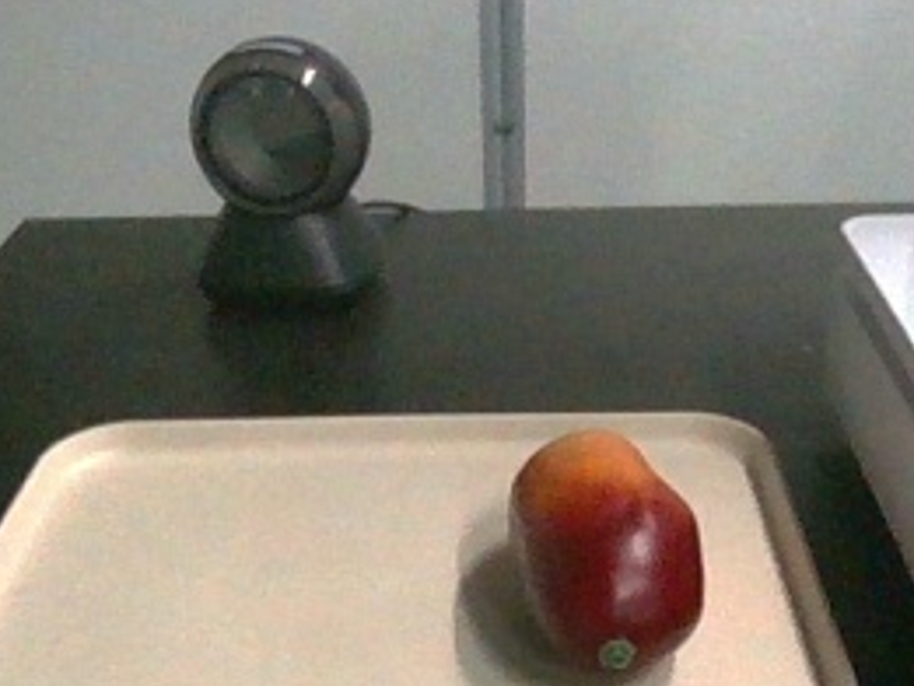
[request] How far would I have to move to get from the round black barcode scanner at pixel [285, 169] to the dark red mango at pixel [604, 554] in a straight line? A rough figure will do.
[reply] ~15 inches.
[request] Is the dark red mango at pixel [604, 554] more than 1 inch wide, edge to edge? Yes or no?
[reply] Yes.
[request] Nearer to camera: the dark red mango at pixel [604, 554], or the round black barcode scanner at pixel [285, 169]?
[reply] The dark red mango.
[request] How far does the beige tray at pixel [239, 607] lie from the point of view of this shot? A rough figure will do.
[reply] ~20 inches.
